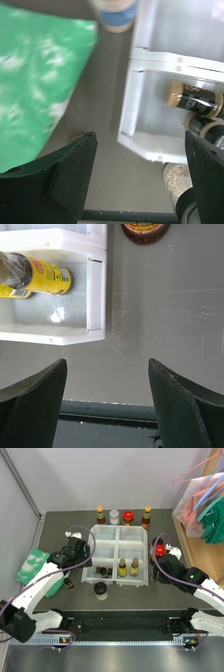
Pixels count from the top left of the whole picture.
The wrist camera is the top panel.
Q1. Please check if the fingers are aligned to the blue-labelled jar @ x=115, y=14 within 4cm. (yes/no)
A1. no

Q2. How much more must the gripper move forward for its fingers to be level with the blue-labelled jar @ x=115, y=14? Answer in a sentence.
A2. That'd be 11cm.

